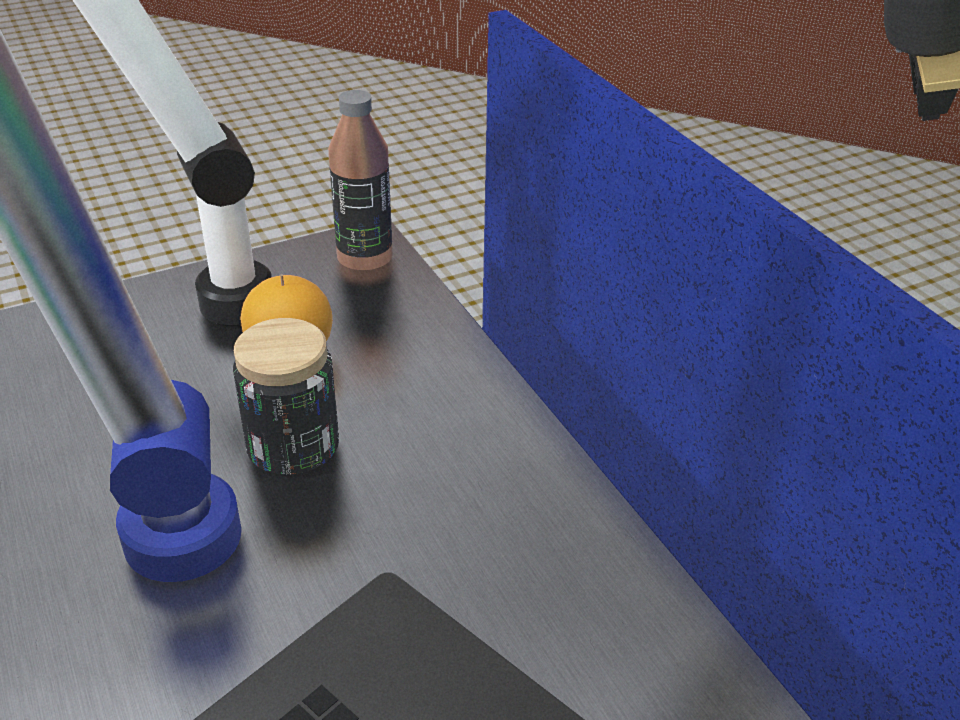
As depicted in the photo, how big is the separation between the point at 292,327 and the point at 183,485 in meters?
0.162

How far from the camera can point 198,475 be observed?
70.2 centimetres

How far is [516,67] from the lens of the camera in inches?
41.67

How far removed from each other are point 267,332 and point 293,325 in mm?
21

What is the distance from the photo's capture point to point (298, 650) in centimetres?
69.7

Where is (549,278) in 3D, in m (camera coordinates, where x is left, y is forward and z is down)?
(-0.073, 1.122, -0.086)

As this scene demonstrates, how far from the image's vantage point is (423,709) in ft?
2.179

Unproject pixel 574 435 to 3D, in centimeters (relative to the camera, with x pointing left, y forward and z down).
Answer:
(-10.5, 117.4, 8.3)

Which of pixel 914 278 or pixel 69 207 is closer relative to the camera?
pixel 69 207

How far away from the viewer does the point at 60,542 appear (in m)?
0.782

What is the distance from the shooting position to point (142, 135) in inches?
118.66

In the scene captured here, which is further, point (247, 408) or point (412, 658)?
point (247, 408)

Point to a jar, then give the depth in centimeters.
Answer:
(286, 395), 78.2 centimeters

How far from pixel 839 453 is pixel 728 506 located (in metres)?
0.172

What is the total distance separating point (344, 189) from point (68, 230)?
44.1 cm

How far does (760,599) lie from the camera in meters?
0.926

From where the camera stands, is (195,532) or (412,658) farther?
(195,532)

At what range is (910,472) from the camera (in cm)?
71.5
